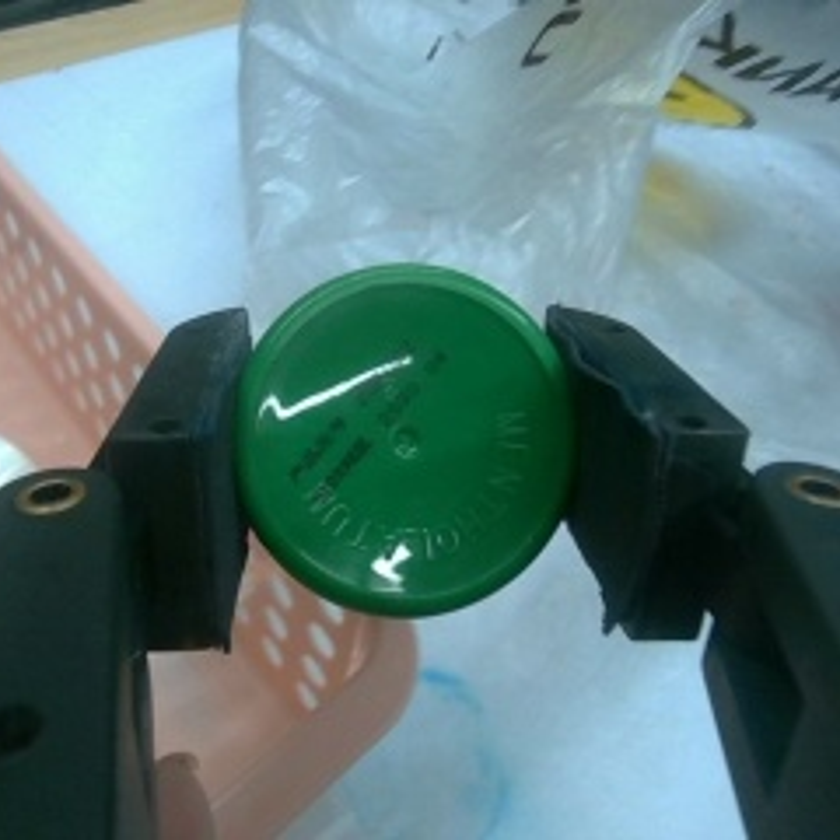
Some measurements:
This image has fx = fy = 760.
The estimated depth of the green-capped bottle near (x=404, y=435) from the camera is 0.082 m.
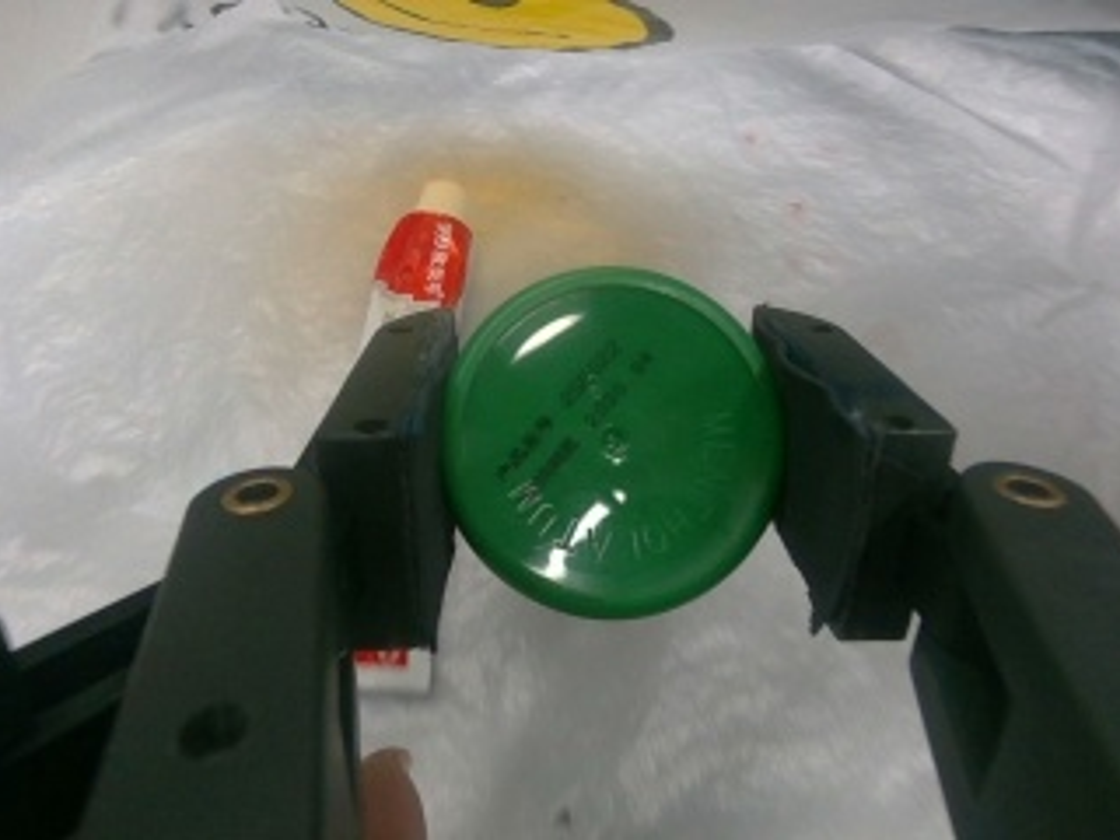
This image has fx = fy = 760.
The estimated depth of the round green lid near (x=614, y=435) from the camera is 0.082 m.
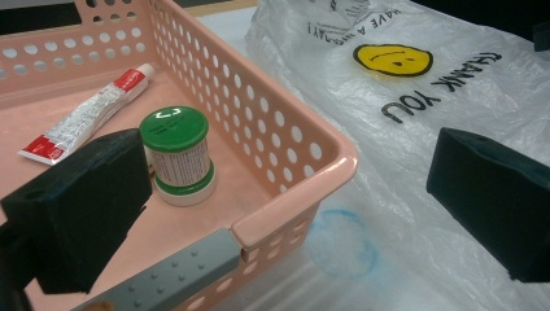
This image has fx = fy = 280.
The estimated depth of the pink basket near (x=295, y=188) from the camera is 0.106 m.
